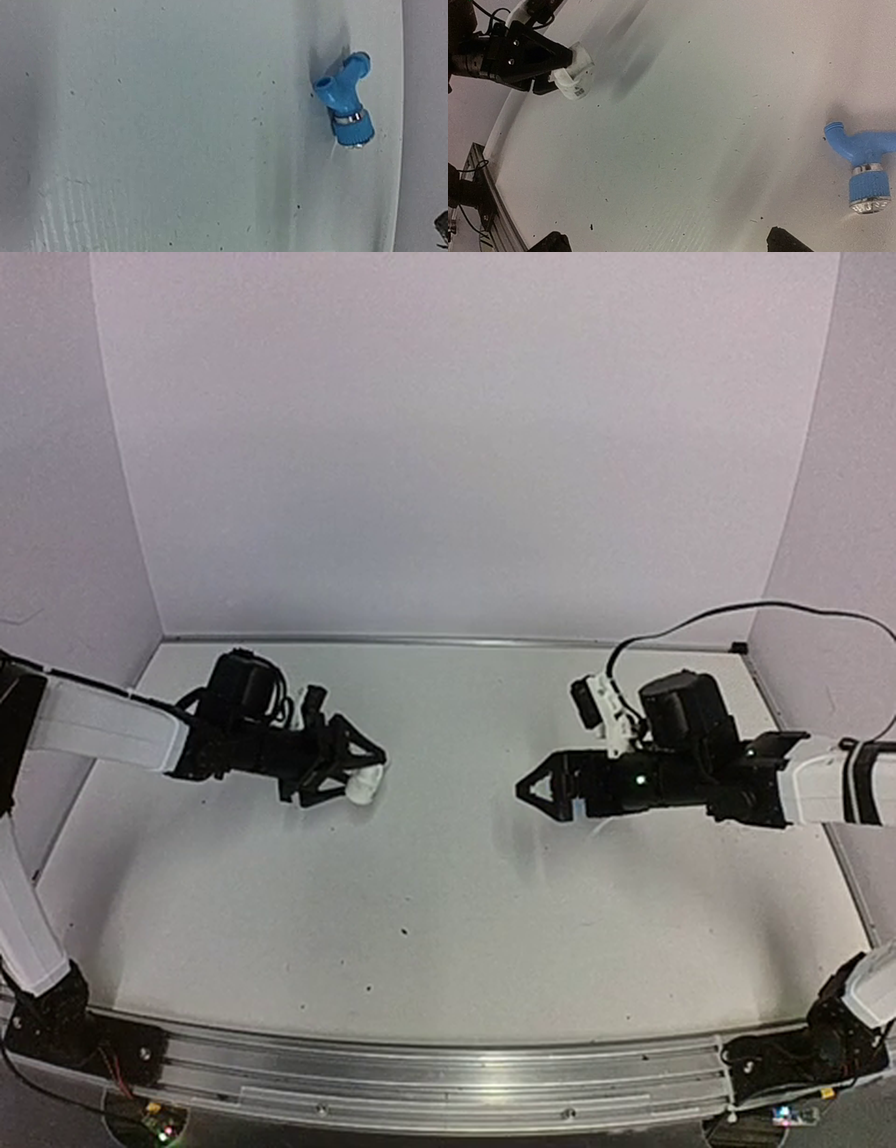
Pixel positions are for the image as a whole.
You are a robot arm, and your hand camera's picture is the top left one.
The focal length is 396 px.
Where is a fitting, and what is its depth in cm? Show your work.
Pixel: (346, 99)
Opposite edges: (341, 67), (345, 146)
Apparent size = √((345 - 341)² + (146 - 67)²) = 79 px
True size ≈ 7.6 cm
Depth = focal length × true size / apparent size = 396 × 7.6 / 79 = 38.1 cm
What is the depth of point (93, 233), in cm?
16.6
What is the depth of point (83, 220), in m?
0.16
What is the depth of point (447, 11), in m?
0.63
